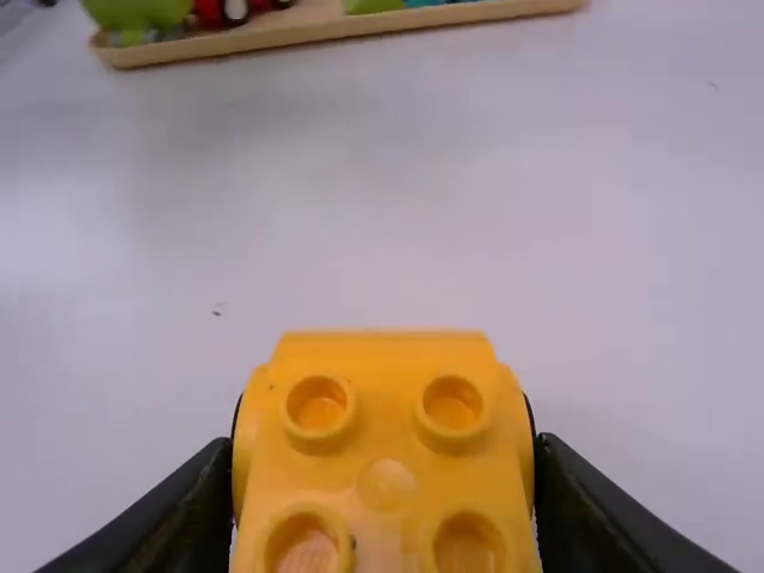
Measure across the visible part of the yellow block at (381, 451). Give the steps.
Physical span ≈ 5.2 cm
Opposite edges: (234, 451), (531, 451)
Apparent span = 531 - 234 = 297 px
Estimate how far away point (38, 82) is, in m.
0.341
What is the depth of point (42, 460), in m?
0.136
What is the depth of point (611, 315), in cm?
15.4
